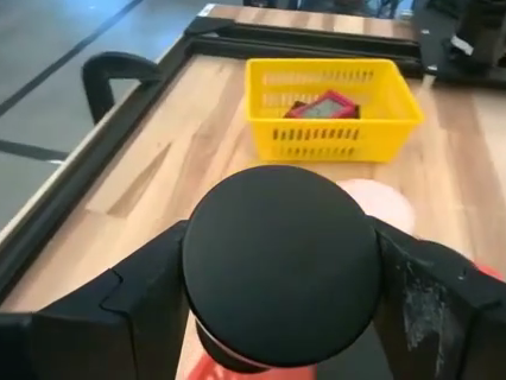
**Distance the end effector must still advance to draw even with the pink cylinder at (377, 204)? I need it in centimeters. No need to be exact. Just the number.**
8

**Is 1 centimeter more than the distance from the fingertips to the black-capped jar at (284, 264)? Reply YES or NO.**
NO

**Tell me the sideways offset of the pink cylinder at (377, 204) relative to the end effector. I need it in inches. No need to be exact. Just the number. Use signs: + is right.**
2

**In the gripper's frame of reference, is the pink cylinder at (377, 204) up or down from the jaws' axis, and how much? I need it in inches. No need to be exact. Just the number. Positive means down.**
1

